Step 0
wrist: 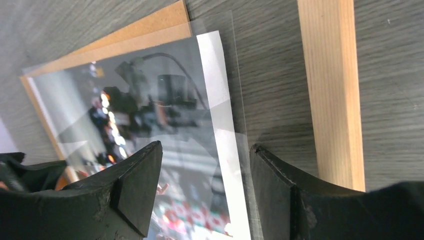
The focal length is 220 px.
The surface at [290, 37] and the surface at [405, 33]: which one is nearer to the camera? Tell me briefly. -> Going with the surface at [405, 33].
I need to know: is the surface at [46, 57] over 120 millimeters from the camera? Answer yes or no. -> Yes.
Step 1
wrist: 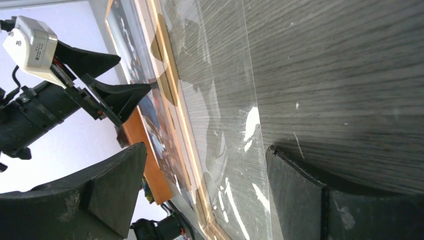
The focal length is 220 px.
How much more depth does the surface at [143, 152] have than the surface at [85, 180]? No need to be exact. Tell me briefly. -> It's 66 millimeters deeper.
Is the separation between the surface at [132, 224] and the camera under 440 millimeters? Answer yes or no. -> No.
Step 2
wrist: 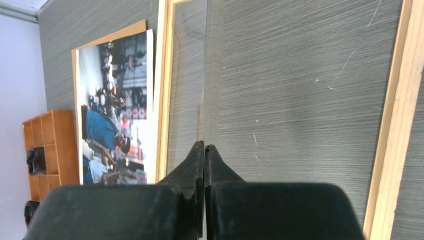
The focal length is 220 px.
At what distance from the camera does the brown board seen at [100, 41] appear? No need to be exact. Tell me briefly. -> Somewhere near 493 millimeters.
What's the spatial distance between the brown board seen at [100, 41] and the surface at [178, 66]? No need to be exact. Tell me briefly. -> I'd say 254 millimeters.
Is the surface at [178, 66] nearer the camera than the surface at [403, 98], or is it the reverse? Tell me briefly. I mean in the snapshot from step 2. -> I'd say the surface at [403, 98].
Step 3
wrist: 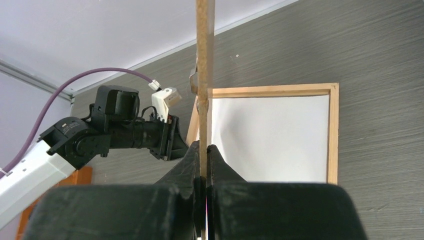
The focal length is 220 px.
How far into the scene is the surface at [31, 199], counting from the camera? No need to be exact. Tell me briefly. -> Its depth is about 315 millimeters.
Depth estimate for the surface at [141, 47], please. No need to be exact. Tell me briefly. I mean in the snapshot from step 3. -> Maybe 729 millimeters.
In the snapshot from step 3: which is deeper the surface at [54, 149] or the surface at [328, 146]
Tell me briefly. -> The surface at [328, 146], by depth.
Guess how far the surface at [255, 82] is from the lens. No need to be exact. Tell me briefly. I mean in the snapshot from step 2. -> About 287 millimeters from the camera.
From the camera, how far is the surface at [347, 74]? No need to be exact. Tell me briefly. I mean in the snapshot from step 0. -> Around 102 millimeters.
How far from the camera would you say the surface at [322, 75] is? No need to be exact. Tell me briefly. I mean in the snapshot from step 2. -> Around 241 millimeters.
